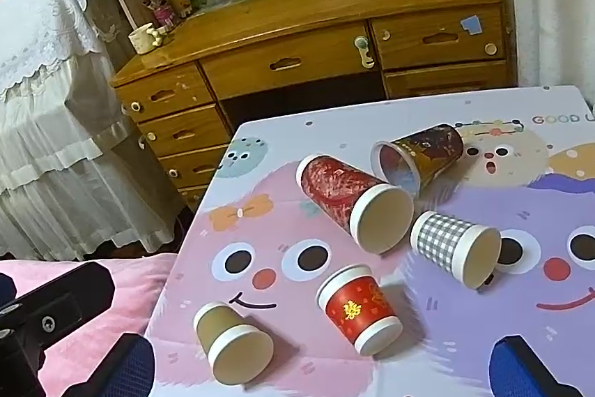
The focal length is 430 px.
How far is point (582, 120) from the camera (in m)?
0.726
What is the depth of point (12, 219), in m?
1.971
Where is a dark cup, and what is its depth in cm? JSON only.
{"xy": [419, 157], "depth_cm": 65.1}
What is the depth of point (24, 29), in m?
1.398
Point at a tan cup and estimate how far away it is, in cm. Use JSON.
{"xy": [233, 342], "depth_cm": 48.5}
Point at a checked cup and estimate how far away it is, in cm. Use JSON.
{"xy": [456, 248], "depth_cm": 49.9}
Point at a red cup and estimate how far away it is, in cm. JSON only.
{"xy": [360, 309], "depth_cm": 48.2}
